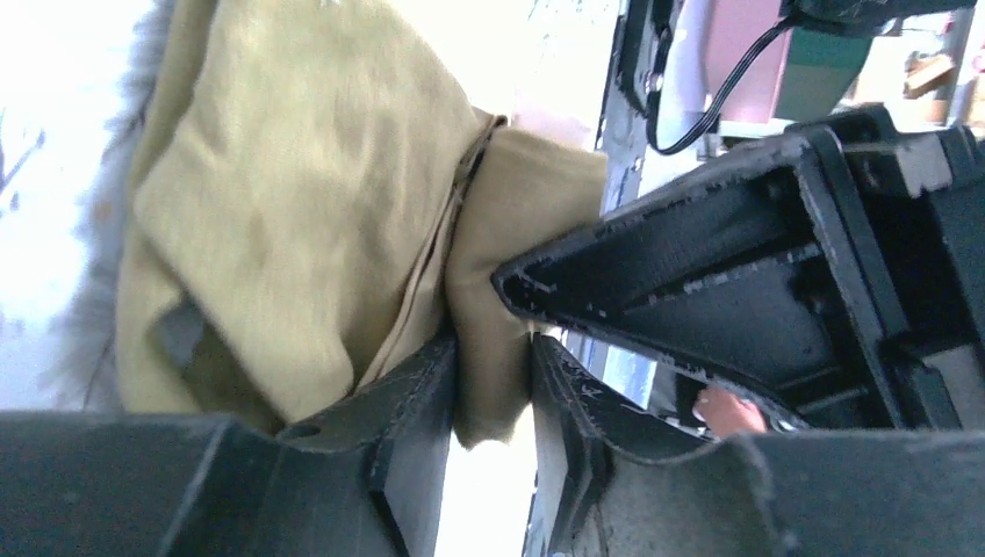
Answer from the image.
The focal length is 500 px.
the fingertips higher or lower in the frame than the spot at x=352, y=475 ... higher
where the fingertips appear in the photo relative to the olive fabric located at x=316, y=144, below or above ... below
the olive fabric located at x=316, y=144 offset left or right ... left 2.9 cm
